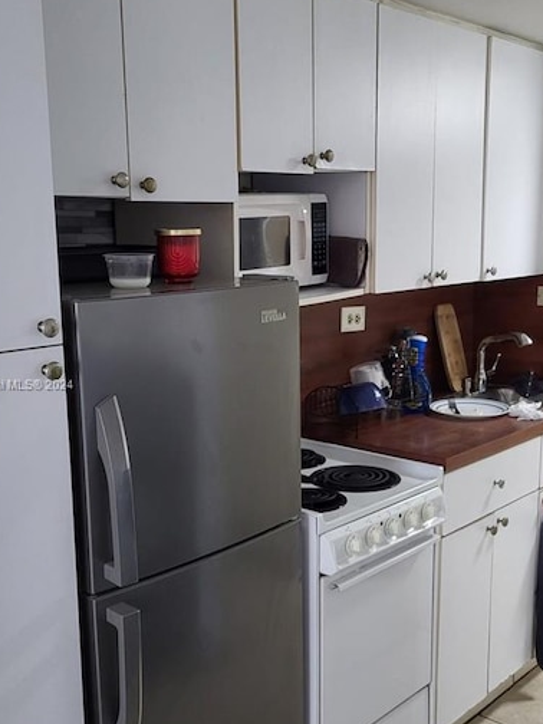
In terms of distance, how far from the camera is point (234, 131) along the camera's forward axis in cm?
221

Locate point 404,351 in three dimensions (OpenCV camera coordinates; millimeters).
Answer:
(472, -38, 3189)

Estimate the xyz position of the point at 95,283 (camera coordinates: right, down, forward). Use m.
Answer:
(-0.41, -0.18, 2.15)

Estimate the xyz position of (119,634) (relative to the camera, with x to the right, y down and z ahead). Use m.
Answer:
(-0.28, 0.51, 1.70)

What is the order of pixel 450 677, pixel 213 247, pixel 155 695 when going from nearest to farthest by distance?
1. pixel 155 695
2. pixel 213 247
3. pixel 450 677

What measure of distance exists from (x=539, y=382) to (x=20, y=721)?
2494 millimetres

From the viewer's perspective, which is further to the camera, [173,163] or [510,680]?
[510,680]

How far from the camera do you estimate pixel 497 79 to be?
3063 mm

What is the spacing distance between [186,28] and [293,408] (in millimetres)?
885

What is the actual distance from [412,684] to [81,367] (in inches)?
56.8

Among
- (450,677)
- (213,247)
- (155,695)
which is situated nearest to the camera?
(155,695)

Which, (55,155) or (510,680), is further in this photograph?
(510,680)

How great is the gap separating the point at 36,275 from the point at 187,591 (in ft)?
2.35

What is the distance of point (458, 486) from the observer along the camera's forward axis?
8.55 ft

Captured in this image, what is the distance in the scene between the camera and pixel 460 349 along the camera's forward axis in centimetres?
359

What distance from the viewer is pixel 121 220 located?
7.94 ft

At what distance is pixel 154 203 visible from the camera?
236 cm

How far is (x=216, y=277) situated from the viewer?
7.55ft

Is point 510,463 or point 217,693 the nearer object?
point 217,693

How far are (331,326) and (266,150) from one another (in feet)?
2.91

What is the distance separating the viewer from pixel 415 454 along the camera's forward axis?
8.52ft

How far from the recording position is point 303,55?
2.38m

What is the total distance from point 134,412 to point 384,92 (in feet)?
4.62
